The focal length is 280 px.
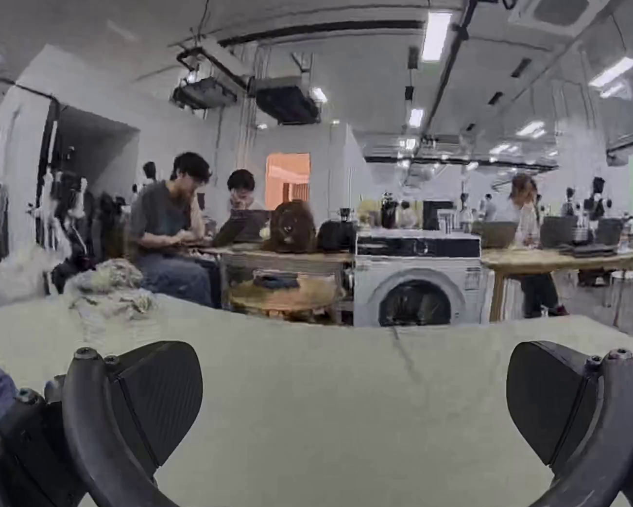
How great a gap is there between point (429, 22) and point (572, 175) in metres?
4.583

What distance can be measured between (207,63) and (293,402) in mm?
6118

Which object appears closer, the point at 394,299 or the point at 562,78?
the point at 394,299

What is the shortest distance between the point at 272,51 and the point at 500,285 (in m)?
6.610

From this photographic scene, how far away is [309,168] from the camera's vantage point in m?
6.102

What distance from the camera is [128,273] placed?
2.944 ft

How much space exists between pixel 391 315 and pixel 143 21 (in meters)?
6.554

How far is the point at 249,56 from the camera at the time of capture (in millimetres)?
4880

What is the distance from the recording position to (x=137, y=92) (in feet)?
12.290

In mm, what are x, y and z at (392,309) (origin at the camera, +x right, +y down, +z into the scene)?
(349, 268, 1249)

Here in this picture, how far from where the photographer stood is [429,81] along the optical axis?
5743 millimetres

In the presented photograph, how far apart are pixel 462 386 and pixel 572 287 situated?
2.827 metres

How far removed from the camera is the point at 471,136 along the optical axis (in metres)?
6.712

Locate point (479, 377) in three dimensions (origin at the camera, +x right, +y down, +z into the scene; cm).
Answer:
(33.9, 28.6, 49.9)

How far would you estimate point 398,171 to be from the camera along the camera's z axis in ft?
23.413

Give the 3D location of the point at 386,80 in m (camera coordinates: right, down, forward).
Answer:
(1.696, -4.359, 5.882)

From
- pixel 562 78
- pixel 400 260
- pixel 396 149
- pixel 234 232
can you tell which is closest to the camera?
pixel 400 260

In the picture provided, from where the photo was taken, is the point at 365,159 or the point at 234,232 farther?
the point at 365,159

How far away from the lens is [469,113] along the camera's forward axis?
6583 millimetres

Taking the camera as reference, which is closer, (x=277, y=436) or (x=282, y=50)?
(x=277, y=436)

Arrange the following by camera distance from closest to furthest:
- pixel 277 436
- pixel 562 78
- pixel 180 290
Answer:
1. pixel 277 436
2. pixel 180 290
3. pixel 562 78

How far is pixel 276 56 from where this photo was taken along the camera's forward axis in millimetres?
5453

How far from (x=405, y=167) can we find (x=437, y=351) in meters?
7.222
